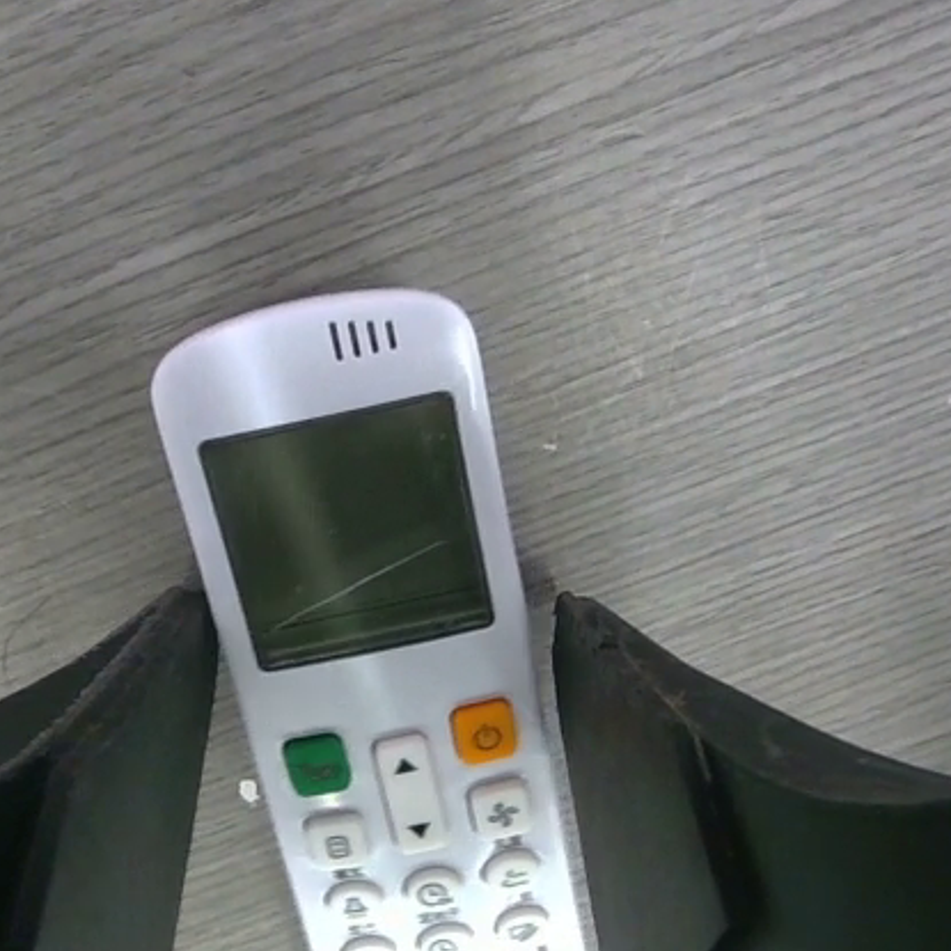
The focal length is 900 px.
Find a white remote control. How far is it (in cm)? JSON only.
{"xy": [324, 422], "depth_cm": 12.4}
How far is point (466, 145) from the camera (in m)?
0.135
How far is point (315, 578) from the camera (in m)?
0.131
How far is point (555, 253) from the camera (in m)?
0.140
